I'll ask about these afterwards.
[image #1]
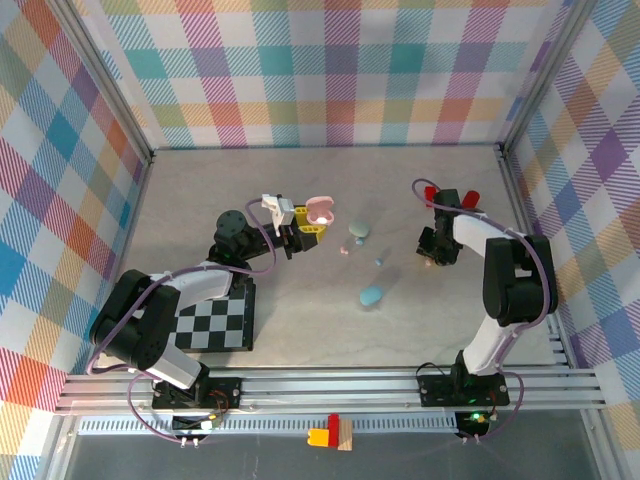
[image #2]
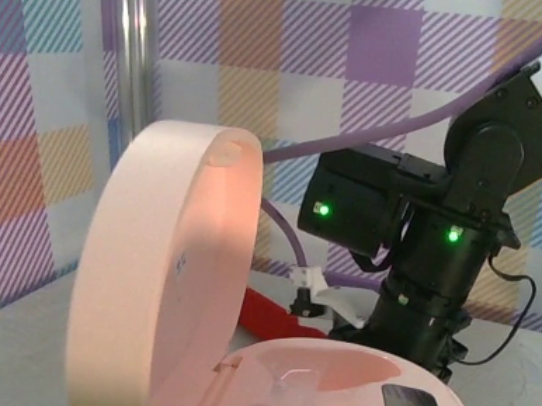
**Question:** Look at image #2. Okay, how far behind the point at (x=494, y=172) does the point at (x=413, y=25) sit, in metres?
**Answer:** 0.363 meters

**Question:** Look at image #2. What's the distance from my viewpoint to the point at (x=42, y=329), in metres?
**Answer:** 0.579 meters

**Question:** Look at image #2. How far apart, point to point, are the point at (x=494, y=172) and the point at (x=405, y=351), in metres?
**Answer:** 0.137 meters

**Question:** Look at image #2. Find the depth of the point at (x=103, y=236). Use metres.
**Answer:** 0.054 meters

